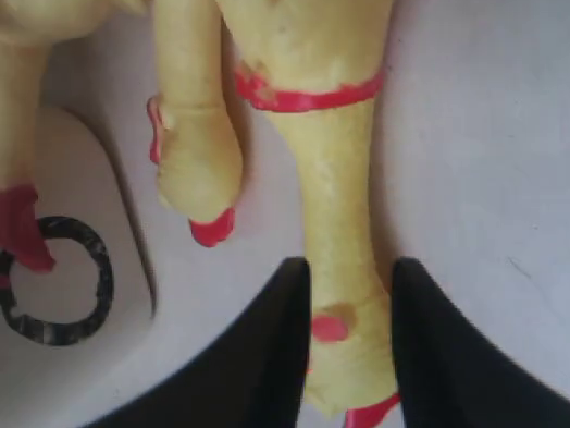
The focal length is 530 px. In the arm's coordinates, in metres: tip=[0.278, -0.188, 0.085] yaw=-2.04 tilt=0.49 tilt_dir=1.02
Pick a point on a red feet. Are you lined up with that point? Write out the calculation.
Red feet: at (20, 236)
Where the gripper would land: (475, 163)
Offset right in the picture: about -0.175 m
Offset up in the picture: about -0.040 m
Picture right, in the arm's axes = (cos(yaw), sin(yaw)) = (cos(-2.04), sin(-2.04)) = (-0.452, -0.892)
Picture up, in the arm's axes = (-sin(yaw), cos(yaw)) = (0.892, -0.452)
Move = offset right * picture right + offset up * picture up = -0.175 * (-0.452, -0.892) + (-0.040) * (0.892, -0.452) = (0.043, 0.174) m
Target = tip + move = (0.278, -0.188) + (0.043, 0.174) = (0.321, -0.014) m
Length of the move = sqrt(0.043^2 + 0.174^2) = 0.179 m
Lined up (within 0.02 m)? 0.179 >= 0.02, so no
